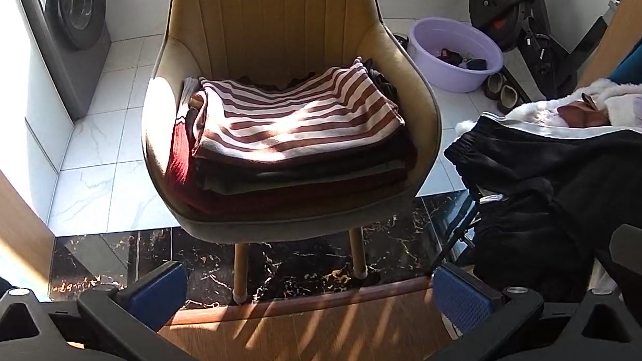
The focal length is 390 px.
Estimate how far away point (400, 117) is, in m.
0.678
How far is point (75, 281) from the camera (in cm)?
101.0
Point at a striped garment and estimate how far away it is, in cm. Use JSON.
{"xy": [335, 112], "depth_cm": 73.5}
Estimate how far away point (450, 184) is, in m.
1.347
